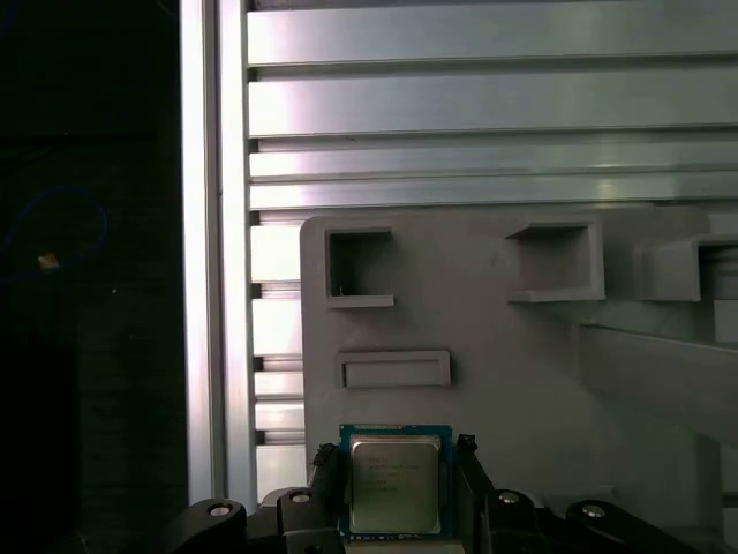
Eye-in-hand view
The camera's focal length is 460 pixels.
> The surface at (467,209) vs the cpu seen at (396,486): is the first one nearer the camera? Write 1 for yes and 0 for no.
0
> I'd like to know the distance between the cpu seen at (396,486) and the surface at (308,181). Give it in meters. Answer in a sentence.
The 3D distance between the cpu seen at (396,486) and the surface at (308,181) comes to 0.169 meters.
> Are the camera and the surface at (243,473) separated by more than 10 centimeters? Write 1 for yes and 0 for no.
1
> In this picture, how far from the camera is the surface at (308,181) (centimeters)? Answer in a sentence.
Looking through the camera, the surface at (308,181) is about 25.3 centimeters away.
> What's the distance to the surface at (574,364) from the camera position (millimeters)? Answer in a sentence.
In camera coordinates, the surface at (574,364) has a depth of 240 millimeters.
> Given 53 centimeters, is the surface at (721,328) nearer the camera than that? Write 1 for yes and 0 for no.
1
